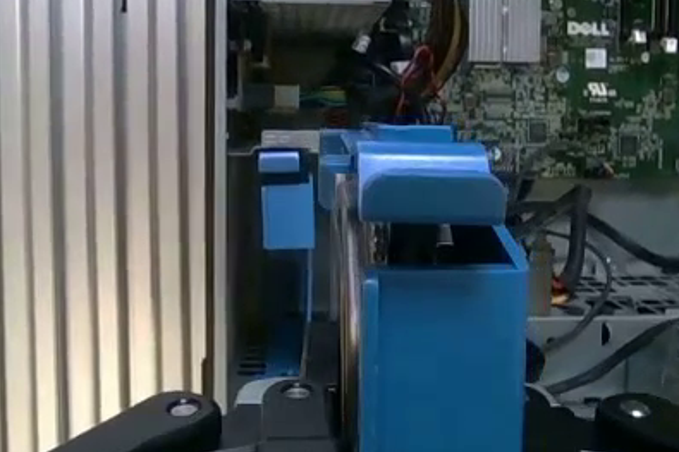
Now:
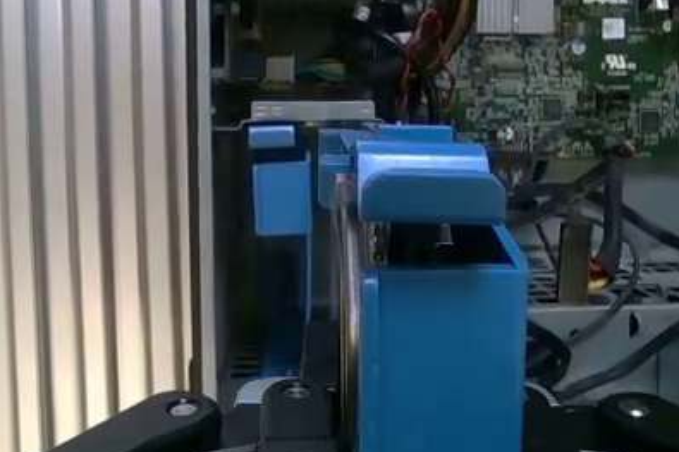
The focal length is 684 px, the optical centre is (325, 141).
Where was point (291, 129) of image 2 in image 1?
[296, 156]
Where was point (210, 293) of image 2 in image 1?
[222, 300]
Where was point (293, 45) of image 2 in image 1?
[298, 74]
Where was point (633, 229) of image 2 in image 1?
[611, 244]
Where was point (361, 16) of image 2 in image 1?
[361, 46]
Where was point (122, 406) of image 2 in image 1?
[130, 404]
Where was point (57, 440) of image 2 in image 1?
[69, 437]
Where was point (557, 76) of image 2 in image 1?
[543, 101]
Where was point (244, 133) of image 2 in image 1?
[255, 158]
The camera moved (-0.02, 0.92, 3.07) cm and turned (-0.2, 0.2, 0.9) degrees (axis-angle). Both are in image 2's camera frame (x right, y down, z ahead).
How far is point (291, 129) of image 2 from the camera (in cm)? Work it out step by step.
Match in image 1: (296, 156)
Lens distortion: small
With the camera's turn undone = (296, 156) rotated by (0.2, -0.2, -0.9) degrees = (294, 154)
Disparity in y = 154 − 129 = 25 px
Pixels from centre = 154 − 141 = 13 px
Depth = (focal length × move down − pixels from centre × move ahead) ÷ disparity = (684 × 0.92 − 13 × 3.07) ÷ 25 = (629.28 − 39.91) ÷ 25 = 589.37 ÷ 25 = 23.6 cm
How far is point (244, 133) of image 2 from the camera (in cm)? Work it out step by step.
Match in image 1: (255, 158)
Lens distortion: small
With the camera's turn undone = (255, 158) rotated by (0.2, -0.2, -0.9) degrees = (253, 157)
Disparity in y = 157 − 133 = 24 px
Pixels from centre = 157 − 141 = 16 px
Depth = (focal length × move down − pixels from centre × move ahead) ÷ disparity = (684 × 0.92 − 16 × 3.07) ÷ 24 = (629.28 − 49.12) ÷ 24 = 580.16 ÷ 24 = 24.2 cm
